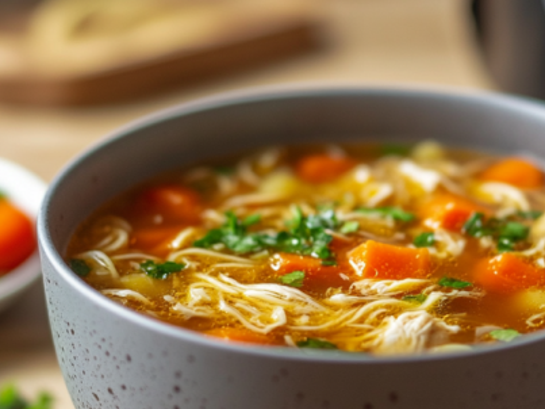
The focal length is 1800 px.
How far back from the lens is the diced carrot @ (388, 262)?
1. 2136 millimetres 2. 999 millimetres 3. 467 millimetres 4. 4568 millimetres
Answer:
3
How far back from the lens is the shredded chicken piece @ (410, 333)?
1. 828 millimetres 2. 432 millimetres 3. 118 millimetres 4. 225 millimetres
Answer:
2
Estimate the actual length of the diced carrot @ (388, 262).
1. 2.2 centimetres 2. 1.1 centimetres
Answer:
1
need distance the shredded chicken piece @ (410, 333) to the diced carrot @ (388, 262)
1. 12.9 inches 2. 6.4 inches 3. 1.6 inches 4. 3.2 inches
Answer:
3
